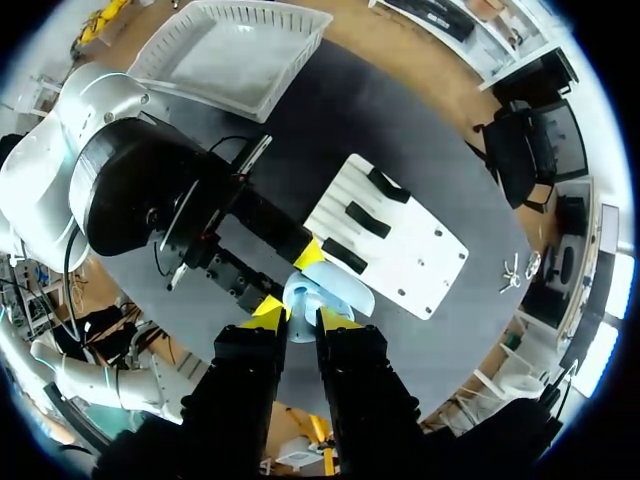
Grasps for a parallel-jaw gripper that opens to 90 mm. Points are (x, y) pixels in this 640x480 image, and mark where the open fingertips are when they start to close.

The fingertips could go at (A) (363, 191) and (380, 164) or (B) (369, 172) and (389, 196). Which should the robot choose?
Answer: A

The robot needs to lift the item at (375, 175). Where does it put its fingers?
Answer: [[377, 198], [391, 176]]

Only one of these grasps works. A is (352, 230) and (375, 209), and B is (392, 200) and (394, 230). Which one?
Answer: A

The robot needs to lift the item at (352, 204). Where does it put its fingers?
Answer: [[355, 231], [371, 207]]

